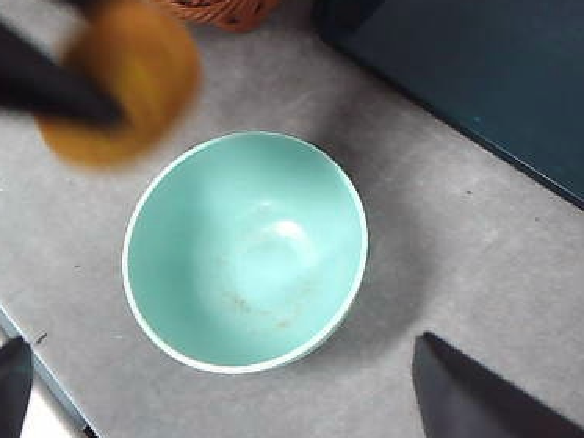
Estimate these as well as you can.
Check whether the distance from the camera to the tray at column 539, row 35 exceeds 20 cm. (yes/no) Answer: Yes
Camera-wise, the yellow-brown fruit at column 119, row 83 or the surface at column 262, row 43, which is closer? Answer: the yellow-brown fruit at column 119, row 83
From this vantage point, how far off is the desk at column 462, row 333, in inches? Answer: Looks like 13.9 in.
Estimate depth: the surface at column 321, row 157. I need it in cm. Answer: 34.6 cm from the camera.
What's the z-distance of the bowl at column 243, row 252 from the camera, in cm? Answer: 38.6 cm from the camera.
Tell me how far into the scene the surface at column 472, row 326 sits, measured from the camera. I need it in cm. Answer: Approximately 35.3 cm.
